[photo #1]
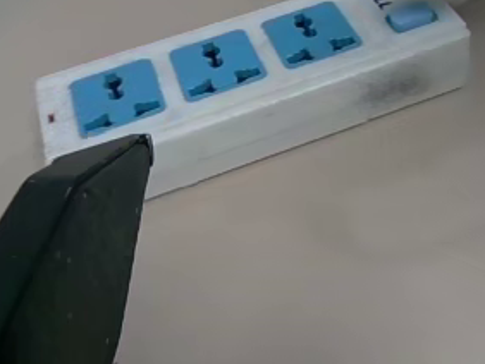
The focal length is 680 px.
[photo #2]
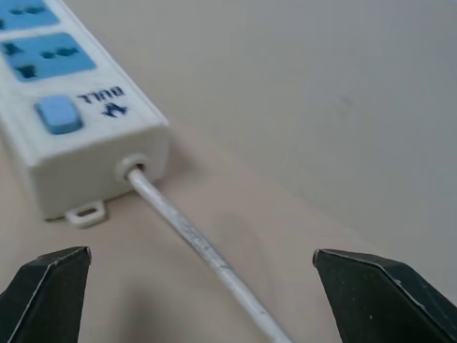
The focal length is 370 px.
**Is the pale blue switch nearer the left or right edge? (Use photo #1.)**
right

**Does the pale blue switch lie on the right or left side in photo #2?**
left

